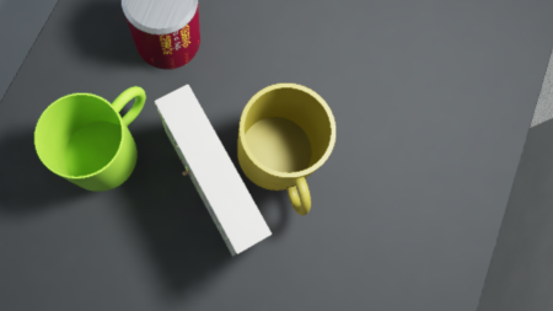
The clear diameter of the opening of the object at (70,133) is 3 inches.
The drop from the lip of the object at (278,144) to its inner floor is 4 inches.
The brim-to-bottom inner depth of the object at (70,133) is 4 inches.
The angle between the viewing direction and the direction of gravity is 12°.
